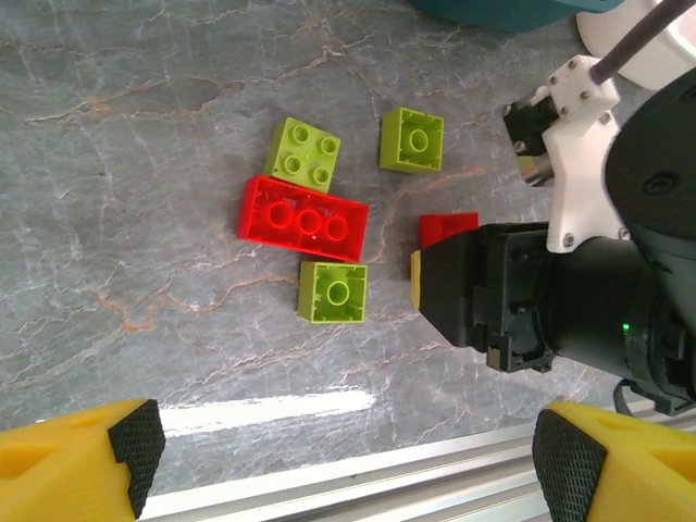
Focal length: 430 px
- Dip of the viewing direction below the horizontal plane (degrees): 62
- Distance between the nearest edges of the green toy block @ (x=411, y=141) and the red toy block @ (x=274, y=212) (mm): 31
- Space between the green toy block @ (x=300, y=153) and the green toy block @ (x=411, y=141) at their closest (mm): 35
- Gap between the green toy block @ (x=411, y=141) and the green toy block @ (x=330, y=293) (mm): 59
